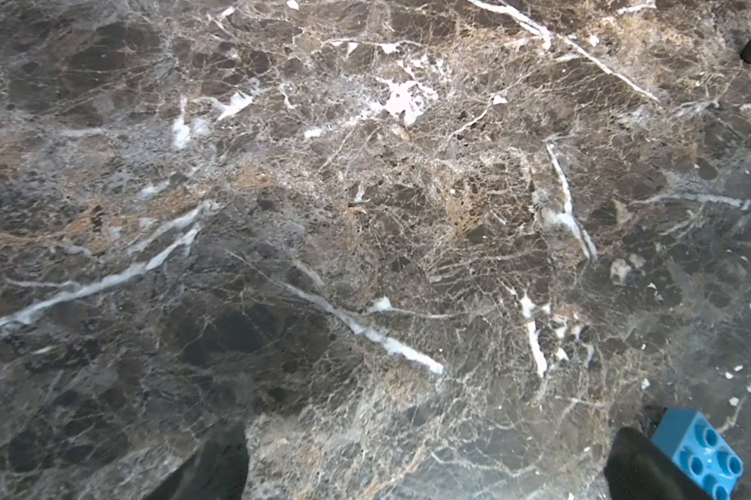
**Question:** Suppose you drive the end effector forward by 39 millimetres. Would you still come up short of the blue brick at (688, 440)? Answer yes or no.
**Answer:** Yes.

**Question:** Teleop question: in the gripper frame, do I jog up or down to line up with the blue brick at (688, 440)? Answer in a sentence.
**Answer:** In the end effector's frame, pointing straight at the blue brick at (688, 440) requires the gripper to move down.

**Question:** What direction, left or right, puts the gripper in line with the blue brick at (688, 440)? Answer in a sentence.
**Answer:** The side of the gripper that the blue brick at (688, 440) is on is the right.

